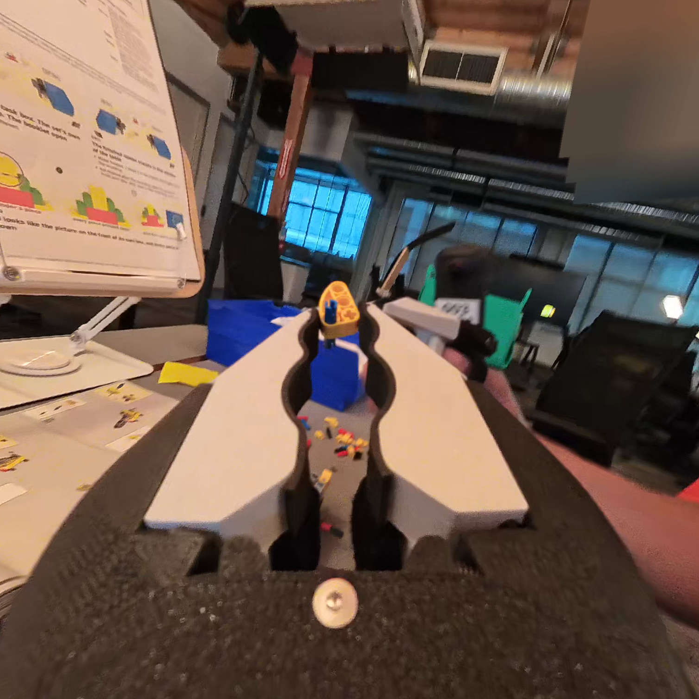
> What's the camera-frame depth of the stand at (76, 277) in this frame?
35.9 centimeters
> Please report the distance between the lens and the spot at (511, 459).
7.5 centimeters
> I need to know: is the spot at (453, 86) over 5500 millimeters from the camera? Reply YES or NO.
NO
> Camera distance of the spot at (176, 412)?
8.5 centimeters
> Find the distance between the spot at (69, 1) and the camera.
40.0 centimeters
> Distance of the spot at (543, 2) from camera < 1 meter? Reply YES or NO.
NO
